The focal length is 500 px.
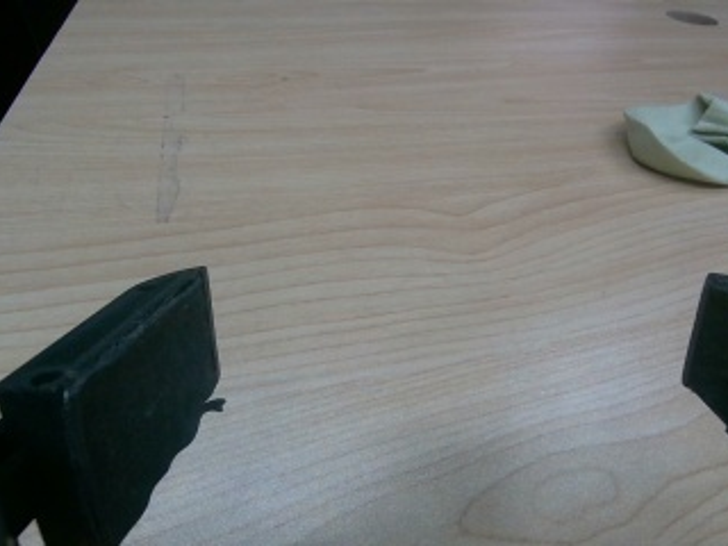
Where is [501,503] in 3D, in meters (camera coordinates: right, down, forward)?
(0.035, 0.058, 0.121)

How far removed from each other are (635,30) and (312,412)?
18.25 inches

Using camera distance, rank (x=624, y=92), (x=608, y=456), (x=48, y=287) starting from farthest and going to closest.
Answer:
(x=624, y=92) > (x=48, y=287) > (x=608, y=456)

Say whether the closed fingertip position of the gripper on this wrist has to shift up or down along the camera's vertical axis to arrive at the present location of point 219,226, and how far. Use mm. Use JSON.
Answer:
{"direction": "up", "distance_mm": 26}

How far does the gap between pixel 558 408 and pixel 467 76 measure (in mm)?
256

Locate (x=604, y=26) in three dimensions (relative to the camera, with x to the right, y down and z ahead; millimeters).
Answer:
(220, -226, 432)

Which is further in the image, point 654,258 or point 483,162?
point 483,162

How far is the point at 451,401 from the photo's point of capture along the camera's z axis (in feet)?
0.468

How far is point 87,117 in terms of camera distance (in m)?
0.270

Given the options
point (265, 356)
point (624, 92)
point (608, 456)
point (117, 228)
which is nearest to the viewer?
point (608, 456)

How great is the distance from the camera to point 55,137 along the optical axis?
25.3 centimetres

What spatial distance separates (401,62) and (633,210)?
19.9cm

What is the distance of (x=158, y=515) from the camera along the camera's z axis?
0.393 feet

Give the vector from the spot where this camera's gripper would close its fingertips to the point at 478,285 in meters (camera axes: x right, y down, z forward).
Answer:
(0.023, -0.003, 0.067)

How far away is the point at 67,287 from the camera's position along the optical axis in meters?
0.176

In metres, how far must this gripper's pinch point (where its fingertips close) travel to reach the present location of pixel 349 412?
0.048

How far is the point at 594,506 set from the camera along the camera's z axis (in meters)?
0.120

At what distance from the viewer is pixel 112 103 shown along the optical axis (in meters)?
0.283

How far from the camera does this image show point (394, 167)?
0.783ft

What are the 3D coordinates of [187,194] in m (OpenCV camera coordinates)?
(-0.075, -0.034, 0.218)

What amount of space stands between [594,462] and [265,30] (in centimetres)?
37.5

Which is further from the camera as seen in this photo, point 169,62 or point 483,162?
point 169,62

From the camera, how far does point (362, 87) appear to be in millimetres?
308

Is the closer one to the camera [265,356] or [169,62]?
[265,356]

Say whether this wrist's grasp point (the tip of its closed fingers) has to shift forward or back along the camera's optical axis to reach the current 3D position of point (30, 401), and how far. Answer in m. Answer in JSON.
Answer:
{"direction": "back", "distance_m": 0.056}

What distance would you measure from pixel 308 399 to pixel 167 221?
0.104m

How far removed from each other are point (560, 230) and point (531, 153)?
0.066 metres
